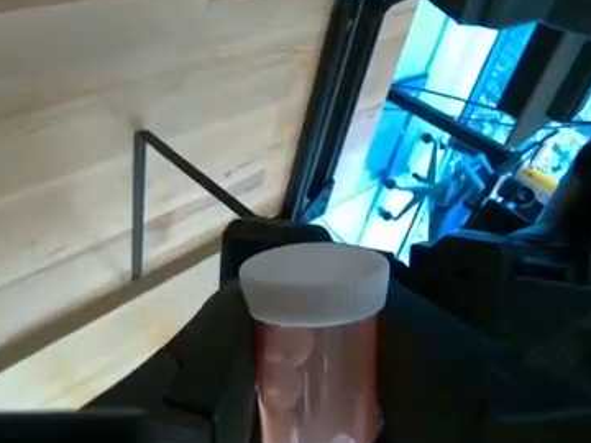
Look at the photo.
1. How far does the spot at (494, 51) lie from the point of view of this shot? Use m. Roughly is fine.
Approximately 3.45 m
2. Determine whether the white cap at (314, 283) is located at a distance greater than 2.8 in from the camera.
Yes
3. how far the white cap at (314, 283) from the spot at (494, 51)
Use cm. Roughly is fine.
Approximately 376 cm
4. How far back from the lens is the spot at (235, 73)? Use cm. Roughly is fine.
Approximately 49 cm
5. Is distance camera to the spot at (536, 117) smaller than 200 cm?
Yes
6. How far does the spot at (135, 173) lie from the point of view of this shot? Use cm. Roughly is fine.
Approximately 47 cm
